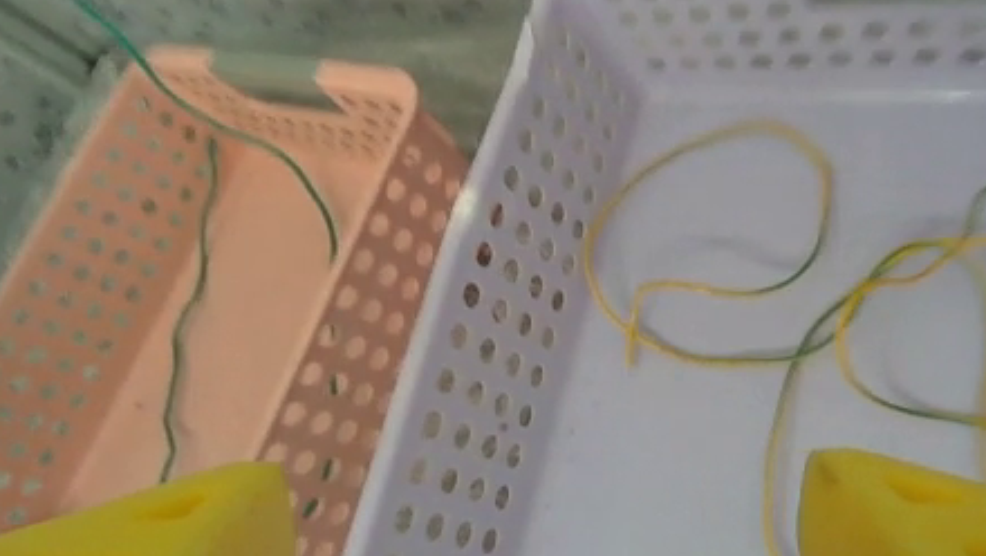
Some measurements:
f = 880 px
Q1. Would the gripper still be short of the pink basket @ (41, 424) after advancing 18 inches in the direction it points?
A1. no

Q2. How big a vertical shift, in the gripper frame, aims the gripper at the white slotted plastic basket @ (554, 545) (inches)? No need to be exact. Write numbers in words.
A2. down by seven inches

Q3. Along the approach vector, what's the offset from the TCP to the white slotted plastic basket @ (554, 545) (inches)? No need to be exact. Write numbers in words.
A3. six inches

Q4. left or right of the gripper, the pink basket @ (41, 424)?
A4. left

